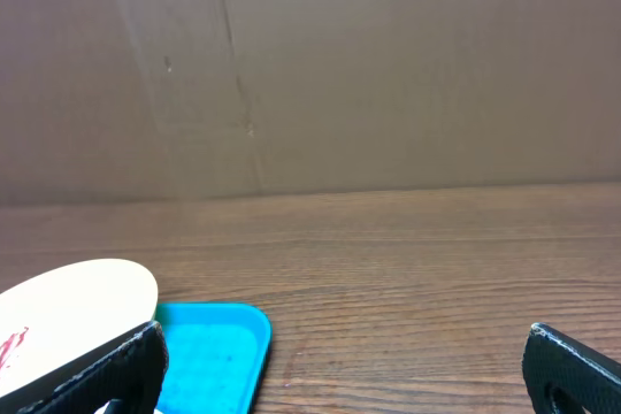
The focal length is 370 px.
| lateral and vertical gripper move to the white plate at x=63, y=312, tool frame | left by 28 cm / down by 18 cm |
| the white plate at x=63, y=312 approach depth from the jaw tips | 22 cm |
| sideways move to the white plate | left by 28 cm |
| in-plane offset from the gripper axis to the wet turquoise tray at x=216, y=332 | left by 12 cm / down by 18 cm |
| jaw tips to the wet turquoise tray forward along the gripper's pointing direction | 20 cm |
